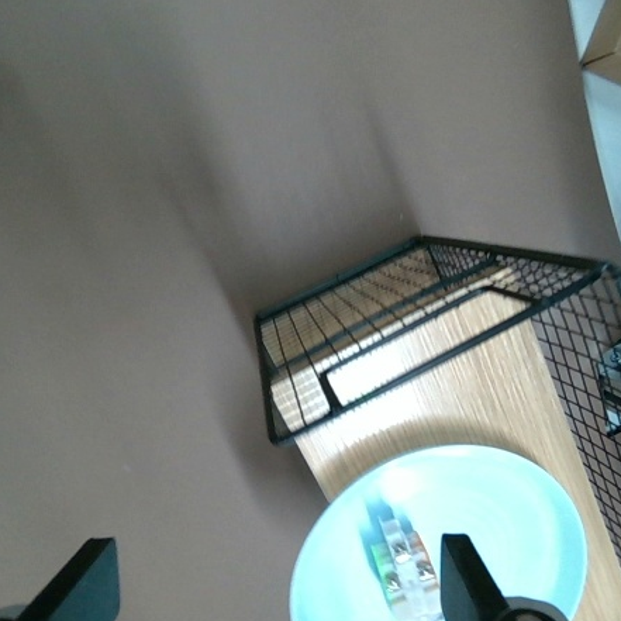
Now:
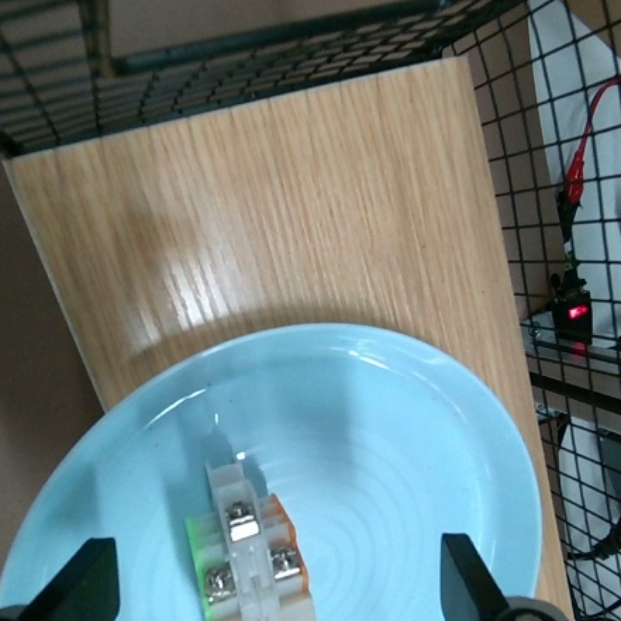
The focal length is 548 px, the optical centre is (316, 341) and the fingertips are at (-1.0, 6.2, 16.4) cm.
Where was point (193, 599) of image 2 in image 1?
[380, 588]
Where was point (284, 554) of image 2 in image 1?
[424, 567]
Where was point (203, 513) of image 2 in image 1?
[380, 543]
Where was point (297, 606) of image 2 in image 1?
[433, 593]
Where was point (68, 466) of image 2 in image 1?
[315, 532]
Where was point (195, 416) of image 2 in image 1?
[372, 497]
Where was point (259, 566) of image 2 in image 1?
[412, 575]
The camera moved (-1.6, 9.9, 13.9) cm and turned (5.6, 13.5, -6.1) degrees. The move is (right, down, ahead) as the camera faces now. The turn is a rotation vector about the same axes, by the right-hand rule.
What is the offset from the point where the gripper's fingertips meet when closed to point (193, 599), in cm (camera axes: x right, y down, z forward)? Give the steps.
Match in image 1: (380, 588)
Lens distortion: small
Corrected for the turn = (380, 588) rotated by (-5.6, -13.5, 6.1) degrees = (219, 656)
Disparity in y = 656 - 599 = 57 px
Pixels from centre = 656 - 341 = 315 px
Depth = (focal length * move down - pixels from centre * move ahead) / disparity = (548 * 9.9 - 315 * 13.9) / 57 = (5425.2 - 4378.5) / 57 = 1046.7 / 57 = 18.4 cm
Right of the camera = (x - centre x) * depth / focal length = (193 - 316) * 18.4 / 548 = -4.1 cm
Down from the camera = (y - centre y) * depth / focal length = (599 - 341) * 18.4 / 548 = 8.7 cm
From the fingertips = (right, down, depth) - fingertips = (-4.1, 8.7, 18.4) - (-1.0, 6.2, 16.4) = (-3.1, 2.5, 2.0) cm
Between the fingers? no
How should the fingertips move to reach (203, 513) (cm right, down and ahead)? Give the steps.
Match in image 1: (380, 543)
Lens distortion: small
Corrected for the turn = (380, 543) rotated by (-5.6, -13.5, 6.1) degrees = (224, 607)
Disparity in y = 607 - 513 = 94 px
Pixels from centre = 607 - 341 = 266 px
Depth = (focal length * move down - pixels from centre * move ahead) / disparity = (548 * 9.9 - 266 * 13.9) / 94 = (5425.2 - 3697.4) / 94 = 1727.8 / 94 = 18.4 cm
Right of the camera = (x - centre x) * depth / focal length = (203 - 316) * 18.4 / 548 = -3.8 cm
Down from the camera = (y - centre y) * depth / focal length = (513 - 341) * 18.4 / 548 = 5.8 cm
From the fingertips = (right, down, depth) - fingertips = (-3.8, 5.8, 18.4) - (-1.0, 6.2, 16.4) = (-2.8, -0.4, 2.0) cm
Between the fingers? no
